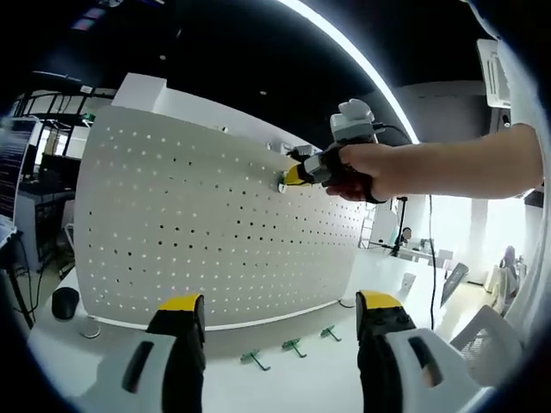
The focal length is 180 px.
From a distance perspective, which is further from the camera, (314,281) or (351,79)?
(351,79)

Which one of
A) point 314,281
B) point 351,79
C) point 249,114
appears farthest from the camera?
point 249,114

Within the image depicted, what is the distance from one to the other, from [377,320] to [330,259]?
42.6 cm

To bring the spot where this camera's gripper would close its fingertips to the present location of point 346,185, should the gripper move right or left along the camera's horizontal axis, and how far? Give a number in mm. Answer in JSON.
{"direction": "right", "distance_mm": 113}

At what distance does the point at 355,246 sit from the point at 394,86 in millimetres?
2571

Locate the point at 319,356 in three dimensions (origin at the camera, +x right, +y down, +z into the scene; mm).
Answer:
(81, 288, 265)

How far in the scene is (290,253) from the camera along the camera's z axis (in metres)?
0.386

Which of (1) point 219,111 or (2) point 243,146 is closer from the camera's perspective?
(2) point 243,146

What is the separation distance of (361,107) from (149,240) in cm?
38.6

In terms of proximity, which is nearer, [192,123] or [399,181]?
[399,181]

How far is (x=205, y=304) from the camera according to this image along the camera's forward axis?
11.29 inches

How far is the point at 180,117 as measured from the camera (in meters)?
2.211

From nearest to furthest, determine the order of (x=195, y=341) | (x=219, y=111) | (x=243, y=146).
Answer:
1. (x=195, y=341)
2. (x=243, y=146)
3. (x=219, y=111)

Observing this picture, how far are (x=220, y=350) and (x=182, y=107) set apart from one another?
3.013 m

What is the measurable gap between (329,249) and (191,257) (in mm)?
342

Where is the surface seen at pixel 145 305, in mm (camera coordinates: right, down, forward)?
(-230, 164, 219)

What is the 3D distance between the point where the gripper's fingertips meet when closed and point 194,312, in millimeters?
63

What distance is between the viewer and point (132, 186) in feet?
0.659

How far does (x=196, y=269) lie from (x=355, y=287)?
676 mm

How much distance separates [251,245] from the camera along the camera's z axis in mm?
330

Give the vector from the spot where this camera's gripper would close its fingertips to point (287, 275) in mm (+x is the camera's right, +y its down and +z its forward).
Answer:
(24, 97, 267)

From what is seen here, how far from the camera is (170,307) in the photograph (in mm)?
75

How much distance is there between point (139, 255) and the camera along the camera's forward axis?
21.6 centimetres

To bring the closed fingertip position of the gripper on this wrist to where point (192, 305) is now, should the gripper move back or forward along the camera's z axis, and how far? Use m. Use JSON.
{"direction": "back", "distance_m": 0.041}

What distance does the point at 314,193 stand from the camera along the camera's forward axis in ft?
1.332

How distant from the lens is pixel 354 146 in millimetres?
229

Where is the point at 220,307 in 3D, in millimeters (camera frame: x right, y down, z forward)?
(-112, 189, 304)
